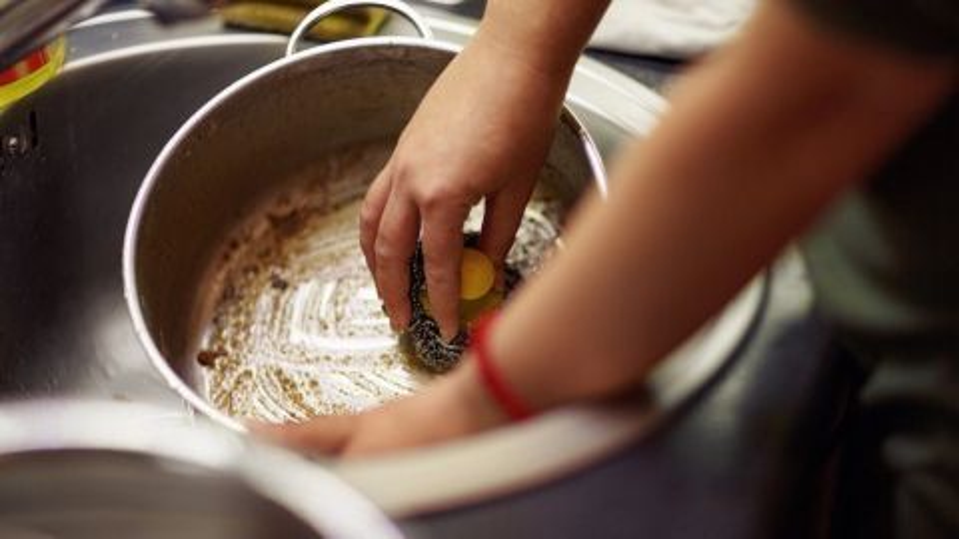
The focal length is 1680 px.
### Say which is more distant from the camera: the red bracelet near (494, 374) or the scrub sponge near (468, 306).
The scrub sponge.

